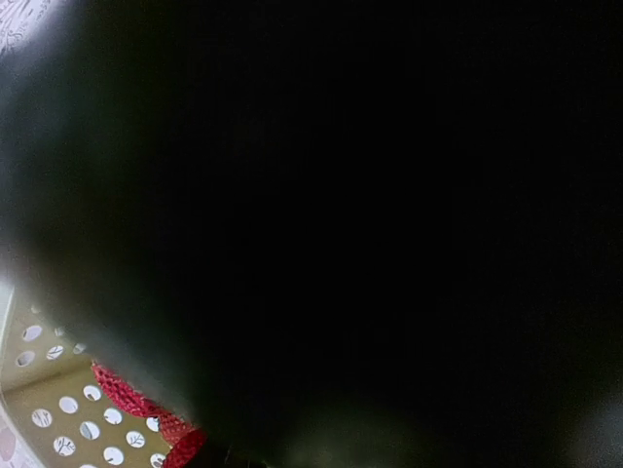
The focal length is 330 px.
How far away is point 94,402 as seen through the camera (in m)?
0.114

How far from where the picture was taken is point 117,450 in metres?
0.100

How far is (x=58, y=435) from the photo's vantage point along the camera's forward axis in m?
0.087

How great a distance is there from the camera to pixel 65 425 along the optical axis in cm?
9.3

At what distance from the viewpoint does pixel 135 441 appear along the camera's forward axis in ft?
0.364

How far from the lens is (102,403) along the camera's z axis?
0.117 m

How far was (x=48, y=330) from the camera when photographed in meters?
0.095

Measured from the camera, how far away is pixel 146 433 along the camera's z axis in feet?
0.388

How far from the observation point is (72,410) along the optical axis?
101mm
